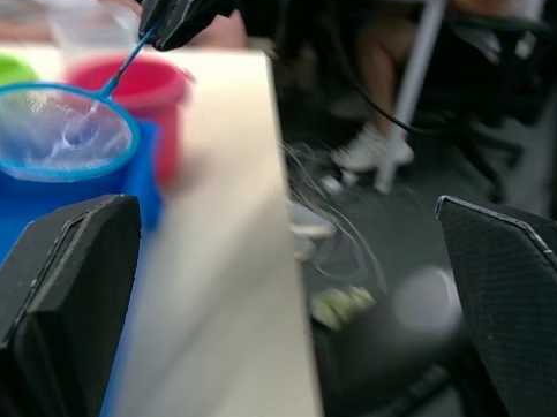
Operator: Can you tell me which is farther away, point column 281, row 214 or point column 105, row 273?
Robot: point column 281, row 214
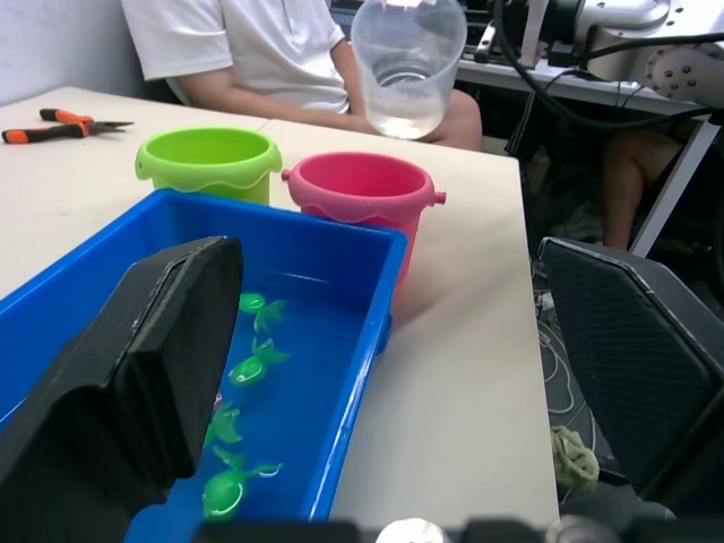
Operator: Can you tell me which is farther away, point column 589, row 43 or point column 52, row 272?
Robot: point column 589, row 43
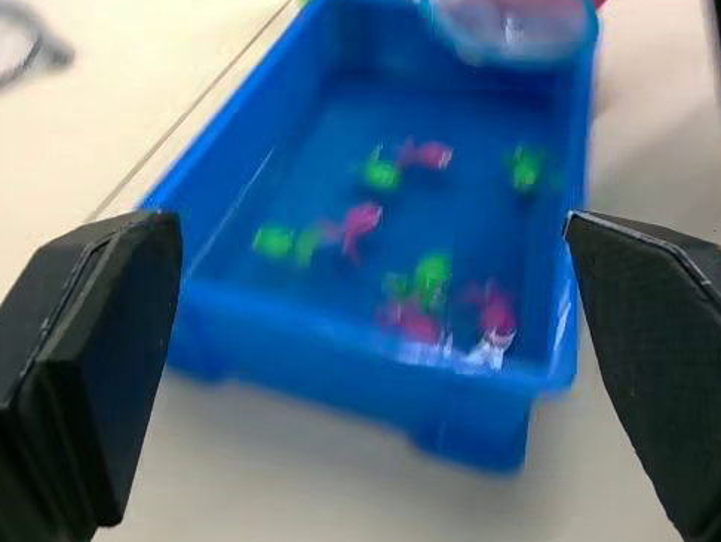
Operator: Can you tell me which is farther away, point column 371, row 260 or point column 669, row 348?
Robot: point column 371, row 260
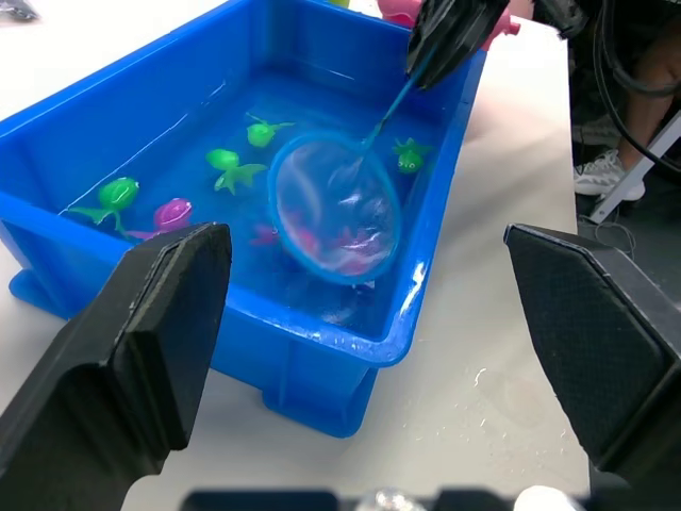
Operator: Can you tell me which is farther away, point column 189, row 180 or point column 140, row 292?
Robot: point column 189, row 180
